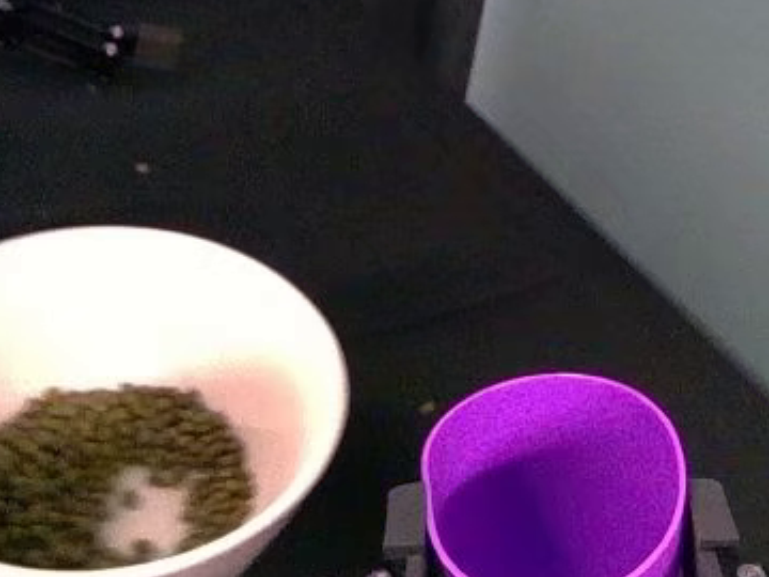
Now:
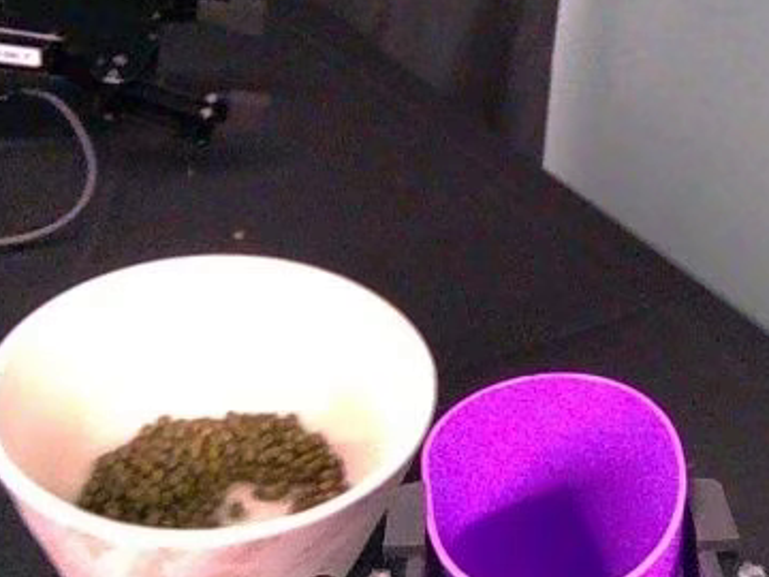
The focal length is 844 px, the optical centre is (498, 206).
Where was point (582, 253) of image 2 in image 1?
[503, 209]
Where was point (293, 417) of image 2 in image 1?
[194, 393]
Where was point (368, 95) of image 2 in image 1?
[292, 7]
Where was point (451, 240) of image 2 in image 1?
[370, 186]
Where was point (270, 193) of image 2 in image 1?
[179, 119]
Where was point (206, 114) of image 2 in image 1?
[110, 50]
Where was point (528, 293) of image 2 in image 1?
[446, 252]
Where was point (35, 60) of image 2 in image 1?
out of view
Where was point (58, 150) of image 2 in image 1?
out of view
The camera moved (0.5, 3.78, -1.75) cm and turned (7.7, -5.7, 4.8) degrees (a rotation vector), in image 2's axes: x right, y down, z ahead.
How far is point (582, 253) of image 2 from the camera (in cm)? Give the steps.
In image 1: (503, 209)
Lens distortion: small
With the camera's turn undone = (503, 209) rotated by (-7.7, 5.7, -4.8) degrees = (593, 319)
Disparity in y = 319 − 253 = 66 px
Pixels from centre = 319 − 206 = 113 px
Depth = (focal length × move down − pixels from centre × move ahead) / disparity = (844 × 3.78 − 113 × (-1.75)) / 66 = (3190.32 − (-197.75)) / 66 = 3388.07 / 66 = 51.3 cm
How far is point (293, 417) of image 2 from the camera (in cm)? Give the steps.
In image 1: (194, 393)
Lens distortion: small
With the camera's turn undone = (194, 393) rotated by (-7.7, 5.7, -4.8) degrees = (297, 531)
Disparity in y = 531 − 417 = 114 px
Pixels from centre = 531 − 206 = 325 px
Depth = (focal length × move down − pixels from centre × move ahead) / disparity = (844 × 3.78 − 325 × (-1.75)) / 114 = (3190.32 − (-568.75)) / 114 = 3759.07 / 114 = 33.0 cm
